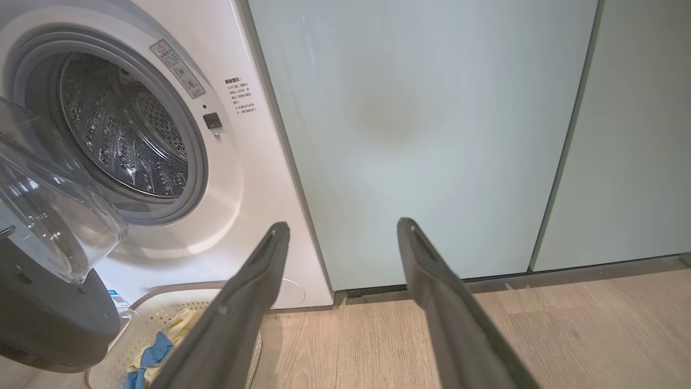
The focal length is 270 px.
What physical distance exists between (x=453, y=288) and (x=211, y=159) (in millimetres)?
442

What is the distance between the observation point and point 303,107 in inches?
14.30

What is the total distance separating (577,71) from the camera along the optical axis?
333mm

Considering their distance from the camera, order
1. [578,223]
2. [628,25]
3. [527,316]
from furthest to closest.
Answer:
1. [527,316]
2. [578,223]
3. [628,25]

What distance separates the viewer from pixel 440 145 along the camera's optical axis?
1.280ft

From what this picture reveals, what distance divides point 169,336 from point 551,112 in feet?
2.624

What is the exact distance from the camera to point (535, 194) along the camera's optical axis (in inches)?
17.10

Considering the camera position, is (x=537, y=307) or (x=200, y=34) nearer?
(x=200, y=34)

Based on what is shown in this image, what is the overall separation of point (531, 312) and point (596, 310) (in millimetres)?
126

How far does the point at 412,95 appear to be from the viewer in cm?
35.2

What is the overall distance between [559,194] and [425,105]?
0.953ft

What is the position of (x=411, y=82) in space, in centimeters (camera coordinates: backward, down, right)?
(-34.3, -14.6, 8.8)

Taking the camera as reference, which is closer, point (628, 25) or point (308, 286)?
point (628, 25)

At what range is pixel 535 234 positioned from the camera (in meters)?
0.481

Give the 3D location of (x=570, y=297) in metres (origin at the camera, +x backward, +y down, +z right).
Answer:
(-0.556, 0.224, 0.495)

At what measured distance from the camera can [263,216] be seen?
0.469 m

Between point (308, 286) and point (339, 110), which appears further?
point (308, 286)

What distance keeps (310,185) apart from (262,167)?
0.263 feet

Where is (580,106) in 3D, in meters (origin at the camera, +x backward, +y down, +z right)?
(-0.357, -0.123, 0.332)

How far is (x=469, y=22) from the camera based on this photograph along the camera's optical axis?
307 millimetres

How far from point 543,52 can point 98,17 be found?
0.568 meters

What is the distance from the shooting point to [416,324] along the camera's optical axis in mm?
570

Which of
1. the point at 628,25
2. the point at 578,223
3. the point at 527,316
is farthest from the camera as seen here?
the point at 527,316
